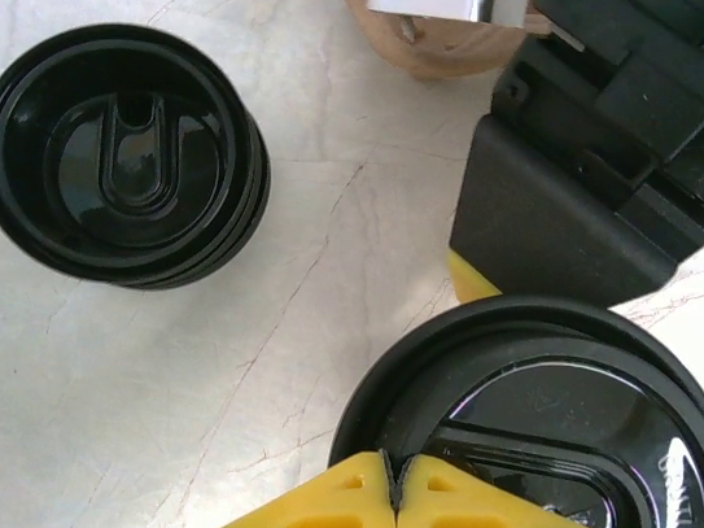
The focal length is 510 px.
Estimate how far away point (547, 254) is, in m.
0.130
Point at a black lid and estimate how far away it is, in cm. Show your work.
Location: (127, 164)
Edges: (127, 25), (127, 284)
Apparent size = 284 - 25 = 259 px
Physical size ~ 9.0 cm
Depth = focal length * physical size / apparent size = 510 * 9.0 / 259 = 17.7 cm
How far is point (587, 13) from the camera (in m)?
0.097
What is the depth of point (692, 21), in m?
0.092
